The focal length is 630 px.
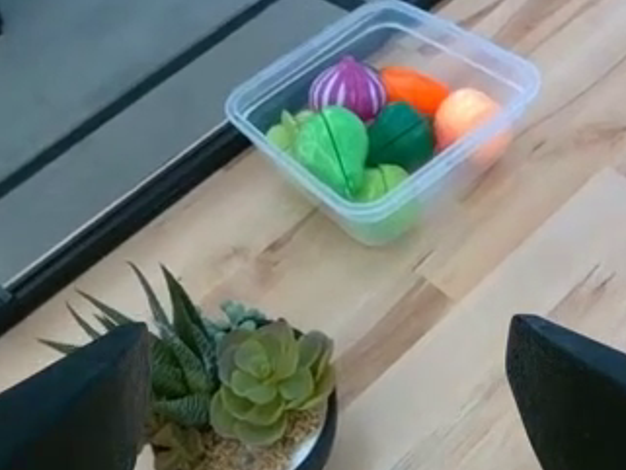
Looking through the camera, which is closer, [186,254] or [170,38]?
[186,254]

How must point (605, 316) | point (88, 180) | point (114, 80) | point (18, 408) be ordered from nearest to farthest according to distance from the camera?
1. point (18, 408)
2. point (605, 316)
3. point (88, 180)
4. point (114, 80)

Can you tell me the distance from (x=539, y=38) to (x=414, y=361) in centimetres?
31.8

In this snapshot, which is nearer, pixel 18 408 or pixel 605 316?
pixel 18 408

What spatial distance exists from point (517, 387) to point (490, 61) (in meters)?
0.377

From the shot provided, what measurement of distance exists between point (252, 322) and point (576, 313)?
0.642 ft

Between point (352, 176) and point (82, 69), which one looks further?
point (82, 69)

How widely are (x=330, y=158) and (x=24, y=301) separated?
25.7cm

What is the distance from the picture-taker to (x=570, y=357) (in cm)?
8.9

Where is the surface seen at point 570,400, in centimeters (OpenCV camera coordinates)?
(3.5, 2.3, 8.8)

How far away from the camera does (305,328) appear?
1.373ft

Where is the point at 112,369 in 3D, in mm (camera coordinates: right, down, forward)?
(-28, 19, 86)

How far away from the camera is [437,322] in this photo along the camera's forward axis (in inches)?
15.89

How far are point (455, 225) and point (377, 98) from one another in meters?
0.105

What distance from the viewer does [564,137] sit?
0.476 meters

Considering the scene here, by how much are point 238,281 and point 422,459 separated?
17.6 cm

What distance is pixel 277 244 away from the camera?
46.6 cm

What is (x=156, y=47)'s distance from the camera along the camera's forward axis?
7.319 ft

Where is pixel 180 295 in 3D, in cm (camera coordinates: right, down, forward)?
(-7.2, 3.3, 33.6)

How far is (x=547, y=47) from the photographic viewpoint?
53.8 centimetres

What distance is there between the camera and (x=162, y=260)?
478 mm

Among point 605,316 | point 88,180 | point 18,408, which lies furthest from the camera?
point 88,180

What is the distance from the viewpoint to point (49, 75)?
227.2 cm
